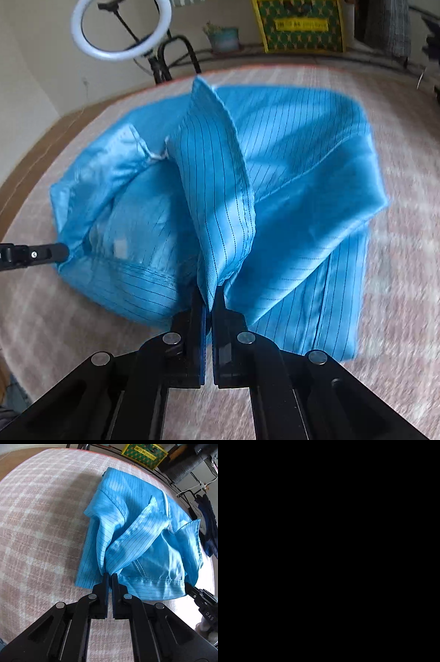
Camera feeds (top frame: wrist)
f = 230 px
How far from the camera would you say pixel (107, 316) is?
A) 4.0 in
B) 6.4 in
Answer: B)
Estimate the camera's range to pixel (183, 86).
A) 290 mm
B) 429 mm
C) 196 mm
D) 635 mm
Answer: B)
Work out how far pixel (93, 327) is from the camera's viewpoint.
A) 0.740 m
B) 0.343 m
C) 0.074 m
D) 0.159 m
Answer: D)
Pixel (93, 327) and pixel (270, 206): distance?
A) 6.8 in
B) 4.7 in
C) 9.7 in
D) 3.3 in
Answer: A)
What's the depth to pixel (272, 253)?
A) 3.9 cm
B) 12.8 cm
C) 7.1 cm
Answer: B)
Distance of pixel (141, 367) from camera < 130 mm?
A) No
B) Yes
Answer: B)
